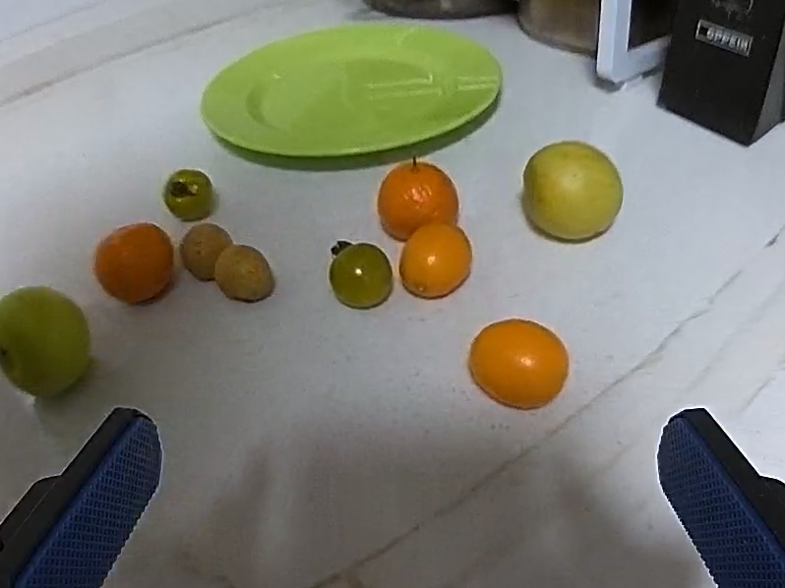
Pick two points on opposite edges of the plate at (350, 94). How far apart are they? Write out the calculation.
Actual span ≈ 21.8 cm
Edges: (199, 111), (503, 77)
Span in pixels = sqrt((503 - 199)^2 + (111 - 77)^2) = 306 px
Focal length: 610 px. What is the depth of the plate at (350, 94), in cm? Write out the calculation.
Depth = focal length * actual span / span in pixels = 610 * 21.8 / 306 = 43.5 cm
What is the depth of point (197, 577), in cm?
17.3
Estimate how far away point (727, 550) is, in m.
0.075
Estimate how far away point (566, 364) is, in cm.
21.7
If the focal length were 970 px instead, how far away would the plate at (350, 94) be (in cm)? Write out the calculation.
Depth = focal length * actual span / span in pixels = 970 * 21.8 / 306 = 69.1 cm
